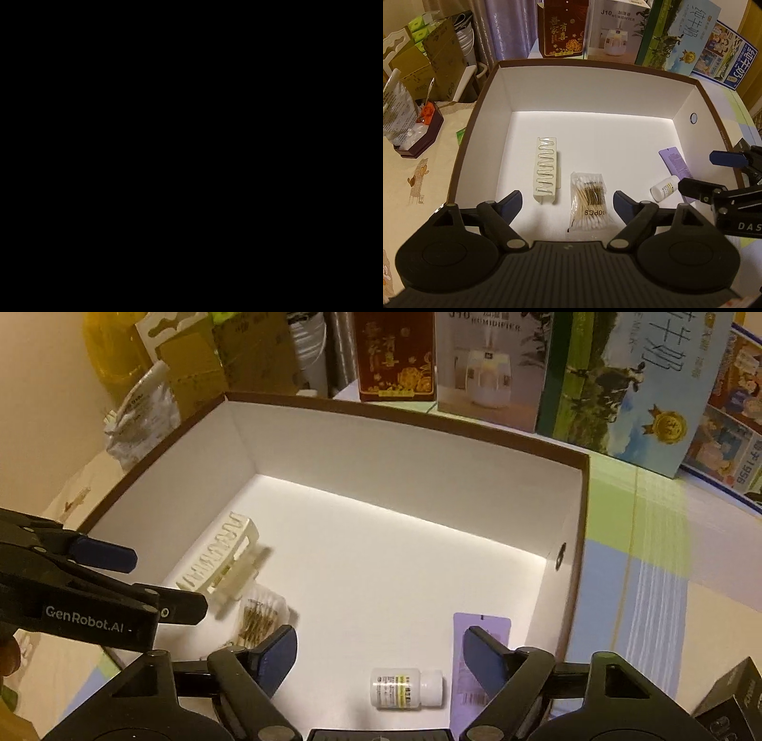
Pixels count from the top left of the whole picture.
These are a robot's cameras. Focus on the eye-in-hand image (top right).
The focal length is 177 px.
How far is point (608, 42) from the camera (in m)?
0.37
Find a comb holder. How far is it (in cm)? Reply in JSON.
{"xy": [546, 172], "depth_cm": 22.1}
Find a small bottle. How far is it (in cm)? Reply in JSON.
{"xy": [664, 188], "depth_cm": 23.7}
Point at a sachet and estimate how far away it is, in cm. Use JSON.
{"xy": [675, 163], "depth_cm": 27.1}
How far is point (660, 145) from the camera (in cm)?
30.1
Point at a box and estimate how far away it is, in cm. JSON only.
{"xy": [497, 103], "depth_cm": 24.3}
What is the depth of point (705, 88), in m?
0.42
